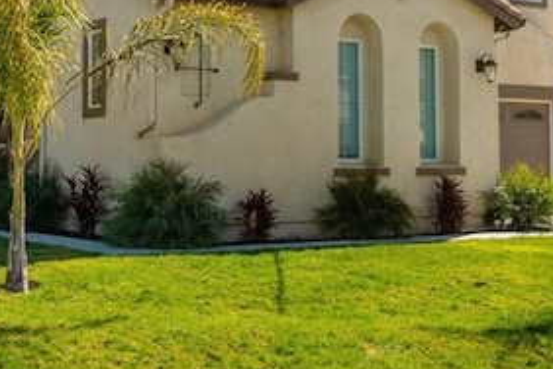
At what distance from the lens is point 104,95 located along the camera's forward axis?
14.9 m

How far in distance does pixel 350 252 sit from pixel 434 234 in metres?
3.79

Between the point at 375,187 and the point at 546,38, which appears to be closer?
the point at 375,187

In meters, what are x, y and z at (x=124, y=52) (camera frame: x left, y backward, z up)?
(1.67, -10.27, 1.45)

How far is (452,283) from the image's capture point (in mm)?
10745

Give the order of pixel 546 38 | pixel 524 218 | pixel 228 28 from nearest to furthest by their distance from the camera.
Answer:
1. pixel 228 28
2. pixel 524 218
3. pixel 546 38

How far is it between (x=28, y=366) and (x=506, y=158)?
18311mm

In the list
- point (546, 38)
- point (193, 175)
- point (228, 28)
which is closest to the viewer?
point (228, 28)

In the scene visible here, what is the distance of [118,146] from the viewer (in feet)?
47.6

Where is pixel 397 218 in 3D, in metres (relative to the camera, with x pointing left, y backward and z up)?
(-1.88, -15.02, -0.53)

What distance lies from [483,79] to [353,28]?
272cm

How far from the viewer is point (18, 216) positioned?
9577 millimetres

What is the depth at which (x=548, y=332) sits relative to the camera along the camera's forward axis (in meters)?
9.24

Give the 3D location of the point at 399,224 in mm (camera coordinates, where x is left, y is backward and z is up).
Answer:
(-1915, -15063, -620)

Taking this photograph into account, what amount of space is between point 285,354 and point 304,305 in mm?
1661

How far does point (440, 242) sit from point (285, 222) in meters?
2.37

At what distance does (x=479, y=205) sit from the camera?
1670cm

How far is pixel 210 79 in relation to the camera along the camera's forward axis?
14686mm

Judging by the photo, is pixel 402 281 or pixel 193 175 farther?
pixel 193 175

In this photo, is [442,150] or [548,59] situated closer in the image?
[442,150]

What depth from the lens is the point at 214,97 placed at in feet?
48.3

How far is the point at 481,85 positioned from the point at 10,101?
388 inches

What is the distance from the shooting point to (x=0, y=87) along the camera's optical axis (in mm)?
9203
